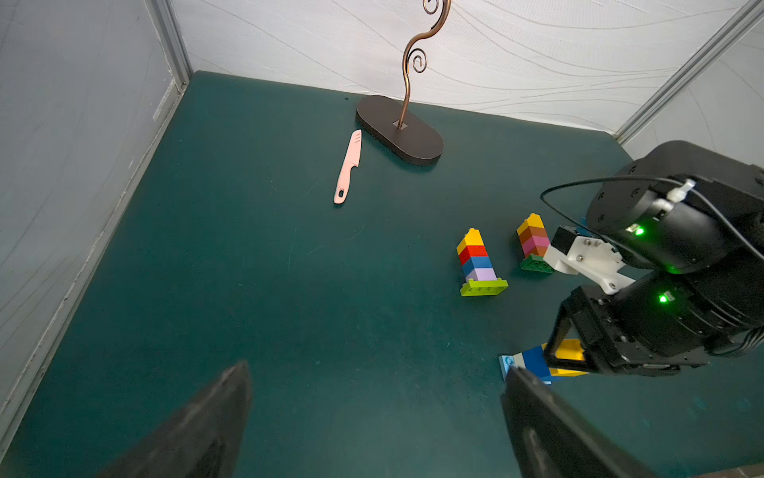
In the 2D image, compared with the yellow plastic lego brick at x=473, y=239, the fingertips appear lower.
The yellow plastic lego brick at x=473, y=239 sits 37 cm from the gripper's fingertips.
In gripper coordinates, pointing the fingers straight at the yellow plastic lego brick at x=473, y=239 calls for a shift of 15 cm to the right and 12 cm down.
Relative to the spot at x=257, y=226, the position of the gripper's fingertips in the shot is lower.
